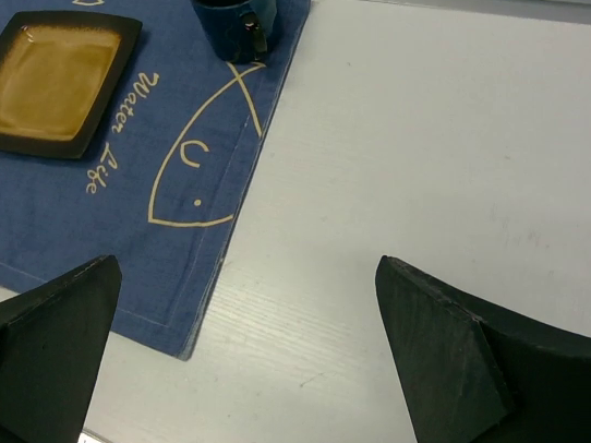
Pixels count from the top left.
From the tips of the fingers, how far is it to the placemat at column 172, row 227?
(A) 43.1 centimeters
(B) 16.7 centimeters
(C) 26.8 centimeters
(D) 69.4 centimeters

(C)

